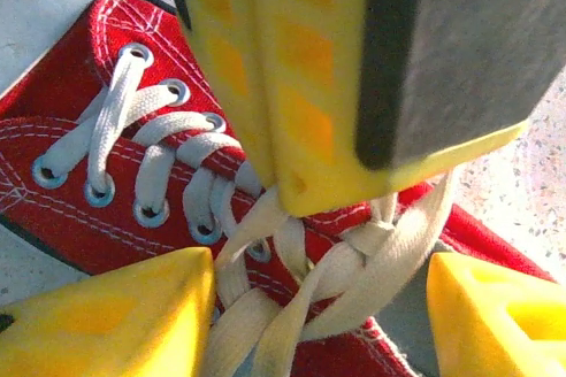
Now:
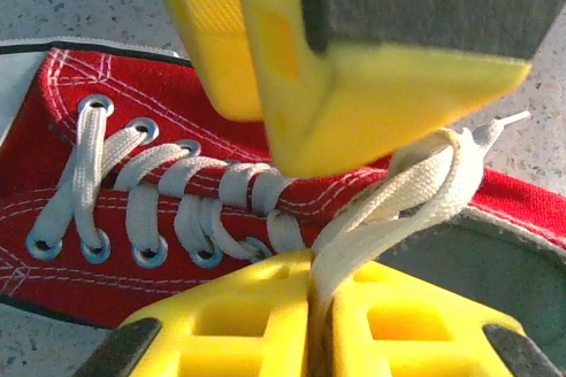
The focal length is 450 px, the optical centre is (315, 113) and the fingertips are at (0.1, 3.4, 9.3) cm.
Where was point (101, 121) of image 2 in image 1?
[138, 71]
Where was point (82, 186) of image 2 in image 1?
[104, 129]
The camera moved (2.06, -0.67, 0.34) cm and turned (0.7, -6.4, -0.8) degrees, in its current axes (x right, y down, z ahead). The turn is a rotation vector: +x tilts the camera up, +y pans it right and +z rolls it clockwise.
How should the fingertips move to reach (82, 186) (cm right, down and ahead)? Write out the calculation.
In image 1: (104, 129)
Lens distortion: small
Corrected for the turn = (104, 129) rotated by (-0.7, 6.4, 0.8) degrees = (162, 131)
Shift in x = 162 - 82 = 80 px
Pixels from centre = 162 - 315 = -153 px
Depth = (focal length * move right - pixels from centre * move ahead) / shift = (450 * 2.06 - (-153) * 0.34) / 80 = (927 - (-52.02)) / 80 = 979.02 / 80 = 12.2 cm
Right of the camera = (x - centre x) * depth / focal length = (82 - 315) * 12.2 / 450 = -6.3 cm
Down from the camera = (y - centre y) * depth / focal length = (186 - 113) * 12.2 / 450 = 2.0 cm
Offset = (right, down, depth) - fingertips = (-6.3, 2.0, 12.2) - (0.1, 3.4, 9.3) = (-6.4, -1.4, 2.9) cm
Between the fingers? no
